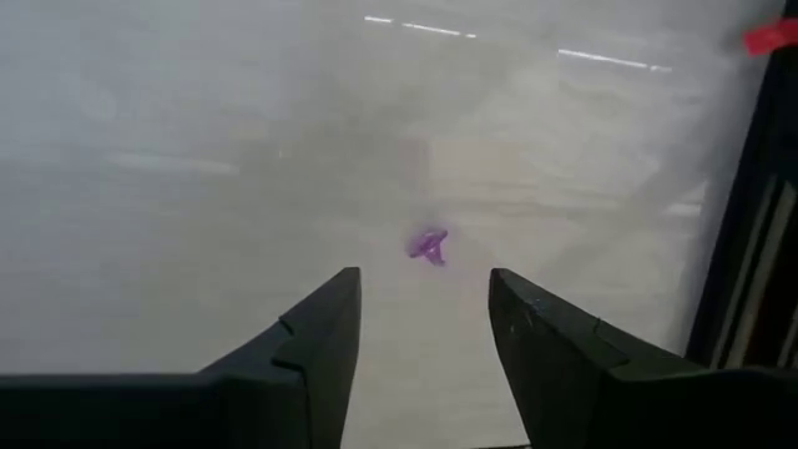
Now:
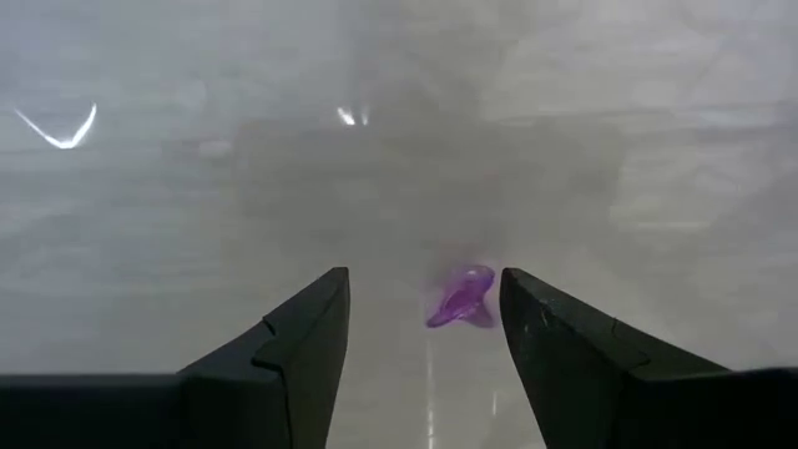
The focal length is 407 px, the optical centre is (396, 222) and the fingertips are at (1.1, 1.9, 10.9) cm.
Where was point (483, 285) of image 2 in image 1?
[439, 237]
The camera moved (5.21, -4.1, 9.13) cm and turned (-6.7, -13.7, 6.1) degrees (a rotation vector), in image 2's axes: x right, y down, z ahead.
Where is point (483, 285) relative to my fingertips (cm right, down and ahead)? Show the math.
In image 1: (439, 237)
Lens distortion: small
Without the rotation = (439, 237) rotated by (6.7, 13.7, -6.1) degrees = (541, 178)
Disparity in y = 178 − 285 = -107 px
Pixels from centre = 178 − 222 = -44 px
Depth = (focal length × move down − pixels from centre × move ahead) / disparity = (407 × (-4.1) − (-44) × 9.13) / (-107) = (-1668.7 − (-401.72)) / (-107) = -1266.98 / (-107) = 11.8 cm
Right of the camera = (x − centre x) × depth / focal length = (483 − 396) × 11.8 / 407 = 2.5 cm
Down from the camera = (y − centre y) × depth / focal length = (285 − 222) × 11.8 / 407 = 1.8 cm
Offset = (right, down, depth) − fingertips = (2.5, 1.8, 11.8) − (1.1, 1.9, 10.9) = (1.4, -0.1, 0.9) cm
Would closing now pinch that exact spot? maybe
